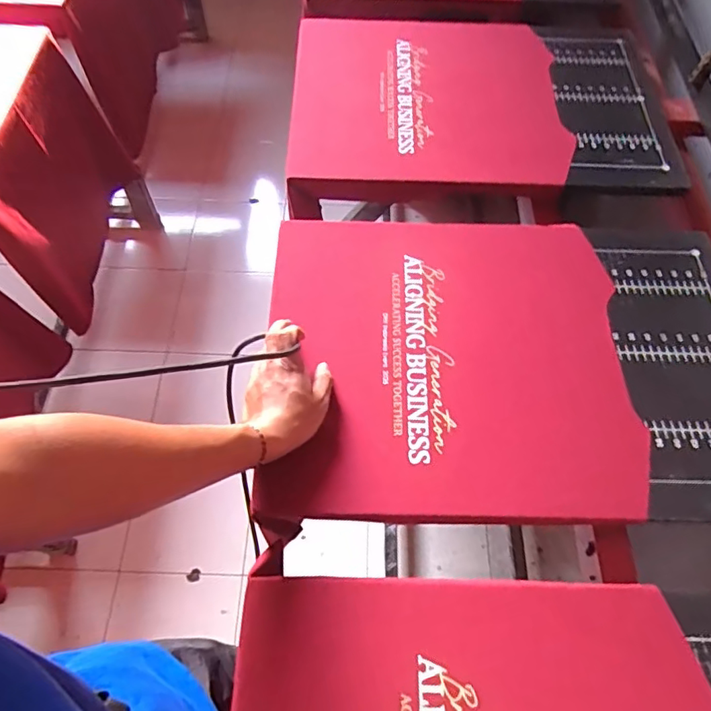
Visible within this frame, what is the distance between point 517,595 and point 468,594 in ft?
0.16

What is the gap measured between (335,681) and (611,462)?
370 mm

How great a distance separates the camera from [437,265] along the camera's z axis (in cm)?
71.9

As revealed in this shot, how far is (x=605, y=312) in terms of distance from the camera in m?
0.69

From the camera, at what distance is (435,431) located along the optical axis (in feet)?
1.98

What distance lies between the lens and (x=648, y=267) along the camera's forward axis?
727 millimetres

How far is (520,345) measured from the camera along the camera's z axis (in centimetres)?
66.5

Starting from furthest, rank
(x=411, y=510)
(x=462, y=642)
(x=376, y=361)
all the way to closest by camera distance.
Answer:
(x=376, y=361), (x=411, y=510), (x=462, y=642)

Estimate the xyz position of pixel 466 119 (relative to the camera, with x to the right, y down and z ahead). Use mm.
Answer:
(182, -388, 879)

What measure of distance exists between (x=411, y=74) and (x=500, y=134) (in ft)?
0.62

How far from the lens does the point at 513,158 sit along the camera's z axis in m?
0.85

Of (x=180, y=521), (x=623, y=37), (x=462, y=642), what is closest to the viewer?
(x=462, y=642)

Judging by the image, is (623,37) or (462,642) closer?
(462,642)

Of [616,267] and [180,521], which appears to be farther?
[180,521]

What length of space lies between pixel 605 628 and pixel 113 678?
1.492 ft

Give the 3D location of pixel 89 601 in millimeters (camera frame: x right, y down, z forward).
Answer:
(-662, 612, 1331)

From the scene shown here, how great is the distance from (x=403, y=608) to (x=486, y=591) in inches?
3.30

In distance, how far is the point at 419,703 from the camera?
19.03 inches

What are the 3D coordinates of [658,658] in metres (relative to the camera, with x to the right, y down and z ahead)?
(0.285, 0.284, 0.502)

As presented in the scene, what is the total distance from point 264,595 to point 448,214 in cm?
62.9

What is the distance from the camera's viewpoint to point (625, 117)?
903 millimetres

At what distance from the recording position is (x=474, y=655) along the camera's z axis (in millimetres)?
503

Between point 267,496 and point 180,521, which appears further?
point 180,521
